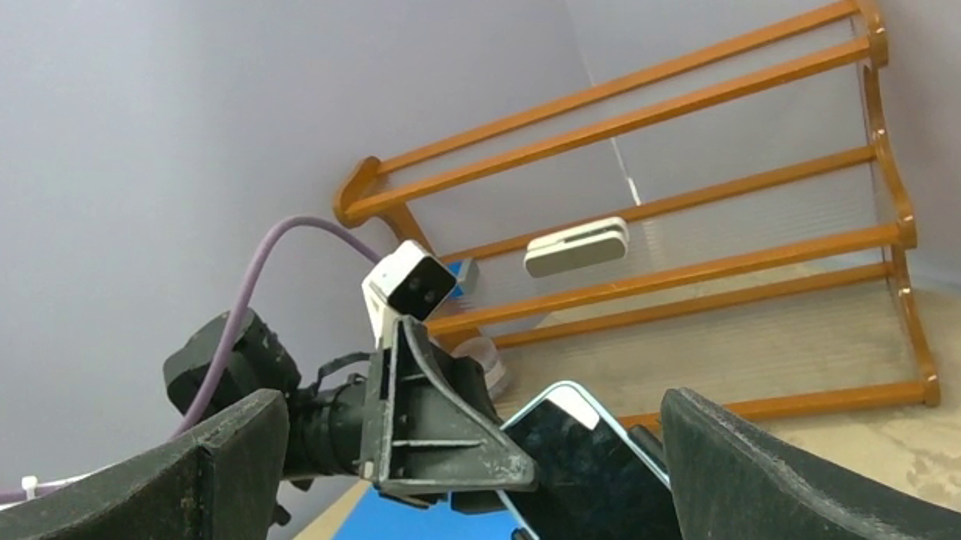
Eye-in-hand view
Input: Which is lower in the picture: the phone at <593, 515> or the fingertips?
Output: the phone at <593, 515>
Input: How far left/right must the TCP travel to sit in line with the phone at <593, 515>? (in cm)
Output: 6.0 right
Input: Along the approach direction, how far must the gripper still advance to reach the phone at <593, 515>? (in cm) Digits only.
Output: 6.2
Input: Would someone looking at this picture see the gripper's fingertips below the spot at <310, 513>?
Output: no
